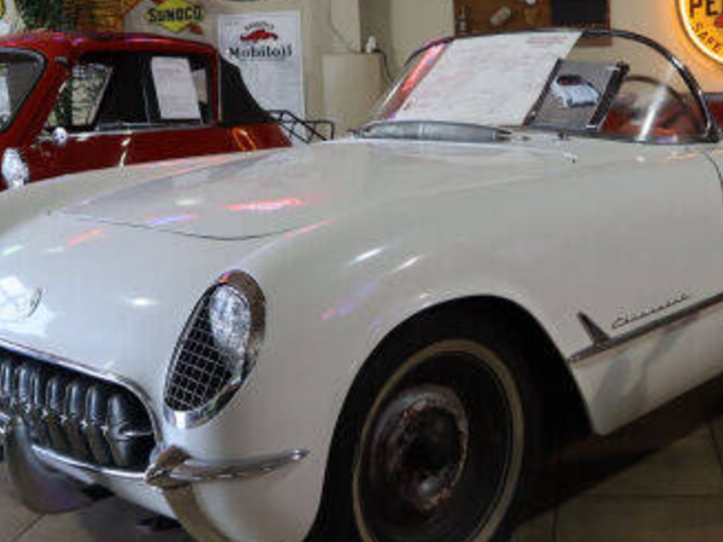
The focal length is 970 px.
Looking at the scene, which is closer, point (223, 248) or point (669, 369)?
point (223, 248)

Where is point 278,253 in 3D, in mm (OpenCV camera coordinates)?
(-148, -34, 1778)

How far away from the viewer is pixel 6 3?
6.76 meters

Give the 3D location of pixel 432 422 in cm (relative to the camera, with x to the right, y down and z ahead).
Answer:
(15, 31, 203)

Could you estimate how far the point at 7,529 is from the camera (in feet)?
8.82

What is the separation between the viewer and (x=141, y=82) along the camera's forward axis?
15.0 ft

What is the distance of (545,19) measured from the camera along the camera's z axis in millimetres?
5824

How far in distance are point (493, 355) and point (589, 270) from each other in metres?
0.30

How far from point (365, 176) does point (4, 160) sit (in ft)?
7.23

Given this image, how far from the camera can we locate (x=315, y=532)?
1875 millimetres

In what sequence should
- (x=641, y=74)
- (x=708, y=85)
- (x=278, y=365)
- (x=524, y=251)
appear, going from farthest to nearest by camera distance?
1. (x=708, y=85)
2. (x=641, y=74)
3. (x=524, y=251)
4. (x=278, y=365)

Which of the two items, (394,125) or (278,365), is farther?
(394,125)

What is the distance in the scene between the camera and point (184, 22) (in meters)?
6.45

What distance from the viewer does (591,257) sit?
215 centimetres

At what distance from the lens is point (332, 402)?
1.76 m

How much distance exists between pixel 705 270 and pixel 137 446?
4.71ft

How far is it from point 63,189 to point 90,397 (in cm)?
105

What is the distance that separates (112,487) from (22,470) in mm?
195

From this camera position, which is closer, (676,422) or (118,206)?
(118,206)

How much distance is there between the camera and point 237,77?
497 cm

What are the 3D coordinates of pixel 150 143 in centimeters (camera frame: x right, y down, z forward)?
(-94, -58, 440)

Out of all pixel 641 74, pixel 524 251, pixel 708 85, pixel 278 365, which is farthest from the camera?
pixel 708 85

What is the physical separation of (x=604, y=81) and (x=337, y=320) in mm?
1356
